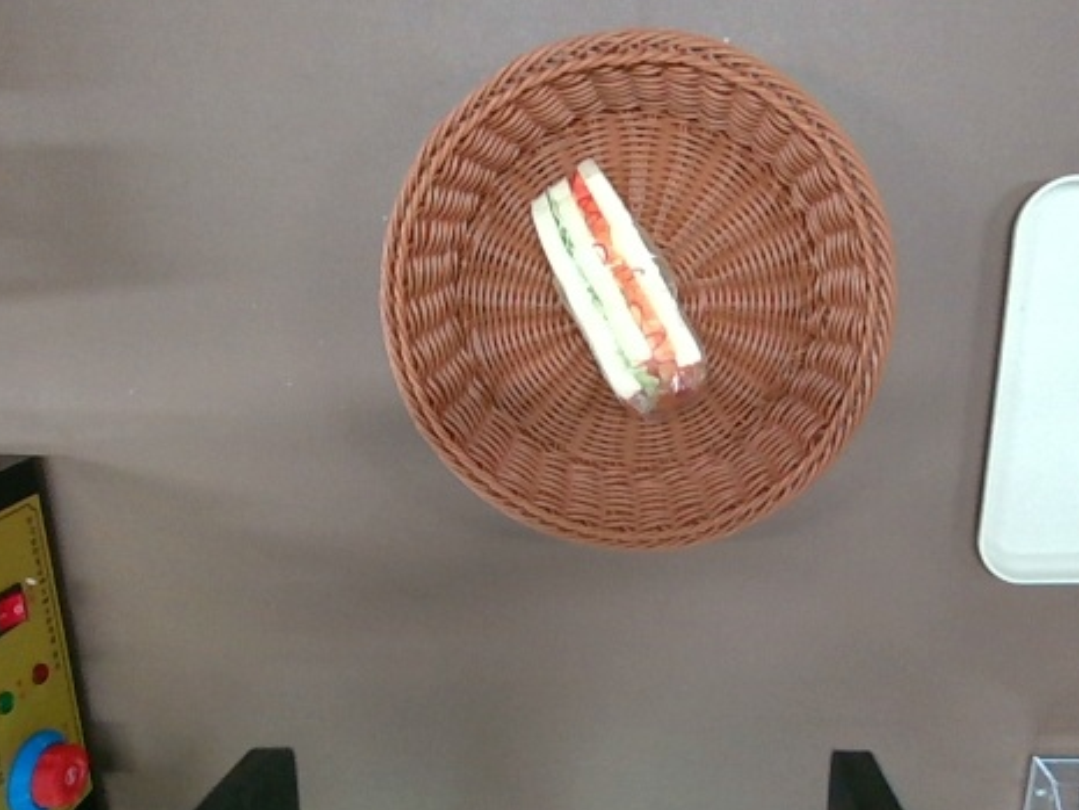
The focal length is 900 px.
> How much is the width of the round reddish-brown wicker basket at x=797, y=405, in mm?
289
> Compute the norm of the vector from the triangular white-bread sandwich at x=620, y=286 to the round reddish-brown wicker basket at x=797, y=405. (Unit: mm)
151
